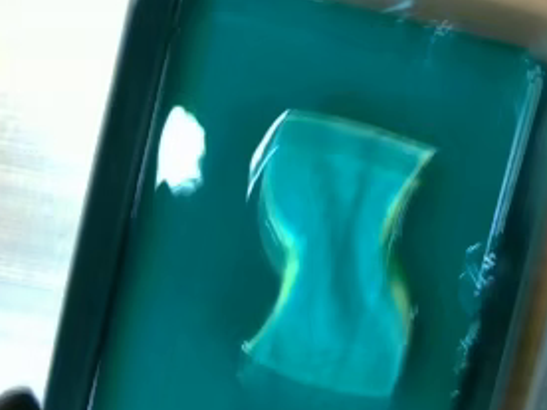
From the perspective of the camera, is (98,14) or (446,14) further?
(98,14)

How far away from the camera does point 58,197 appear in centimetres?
31.9

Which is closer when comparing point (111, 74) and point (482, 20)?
point (482, 20)

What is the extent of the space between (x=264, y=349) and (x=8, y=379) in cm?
13.2

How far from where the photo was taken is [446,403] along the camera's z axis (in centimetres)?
29.9

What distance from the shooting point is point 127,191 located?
12.08 inches

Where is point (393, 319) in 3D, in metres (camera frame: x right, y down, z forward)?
(0.052, 0.049, 0.271)

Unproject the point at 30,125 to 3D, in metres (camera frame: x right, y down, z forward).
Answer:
(-0.111, -0.037, 0.318)

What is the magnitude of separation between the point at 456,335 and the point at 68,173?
19.7 cm

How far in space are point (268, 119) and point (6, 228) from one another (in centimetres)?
13.4

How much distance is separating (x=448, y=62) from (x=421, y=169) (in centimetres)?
5.1

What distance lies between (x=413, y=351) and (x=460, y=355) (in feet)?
0.074

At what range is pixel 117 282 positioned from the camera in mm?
314

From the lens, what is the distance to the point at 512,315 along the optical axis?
0.291 meters

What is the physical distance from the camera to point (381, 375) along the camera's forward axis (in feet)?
0.901

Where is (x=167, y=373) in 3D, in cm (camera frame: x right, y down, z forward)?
(-4.8, 7.9, 31.6)

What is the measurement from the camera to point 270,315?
27.9cm

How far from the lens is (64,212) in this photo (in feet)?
1.046

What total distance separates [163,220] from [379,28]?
13.3 centimetres

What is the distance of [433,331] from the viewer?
11.71 inches
